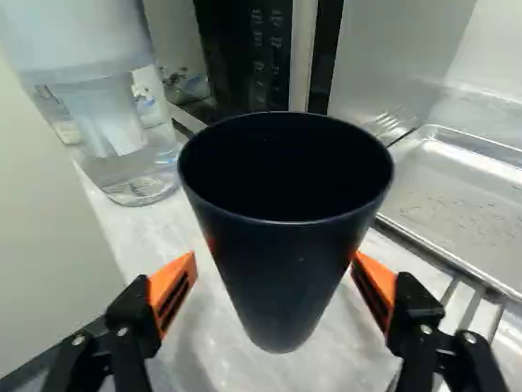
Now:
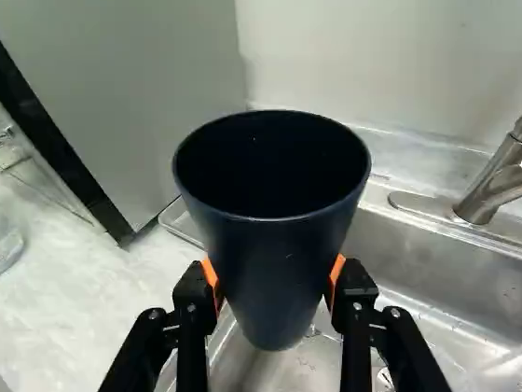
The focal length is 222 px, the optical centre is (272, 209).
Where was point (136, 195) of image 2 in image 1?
hidden
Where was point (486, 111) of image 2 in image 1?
out of view
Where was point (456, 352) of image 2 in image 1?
out of view
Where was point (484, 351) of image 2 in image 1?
out of view
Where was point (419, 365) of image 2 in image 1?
on the gripper
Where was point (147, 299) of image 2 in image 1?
hidden
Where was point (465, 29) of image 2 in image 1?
out of view
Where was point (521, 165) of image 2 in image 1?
out of view
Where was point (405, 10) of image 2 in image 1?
out of view
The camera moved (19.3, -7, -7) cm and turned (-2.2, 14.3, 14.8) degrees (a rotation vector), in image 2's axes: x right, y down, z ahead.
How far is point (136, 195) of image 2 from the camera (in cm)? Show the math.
Same point in image 1: hidden, so can't triangulate
Estimated depth ≈ 33.4 cm
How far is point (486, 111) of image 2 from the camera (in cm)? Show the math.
Same point in image 1: out of view, so can't triangulate
Estimated depth ≈ 37.0 cm
